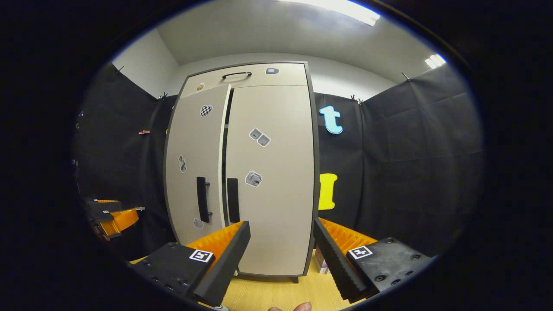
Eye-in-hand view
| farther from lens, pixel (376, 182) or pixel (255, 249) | pixel (376, 182) |
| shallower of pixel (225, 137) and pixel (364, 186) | pixel (225, 137) |
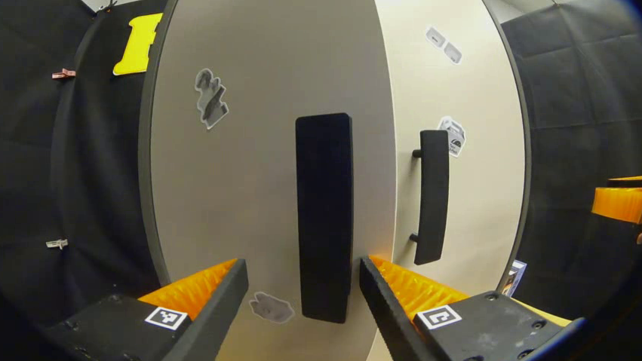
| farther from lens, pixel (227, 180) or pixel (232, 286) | pixel (227, 180) |
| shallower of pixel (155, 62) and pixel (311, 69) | pixel (311, 69) |
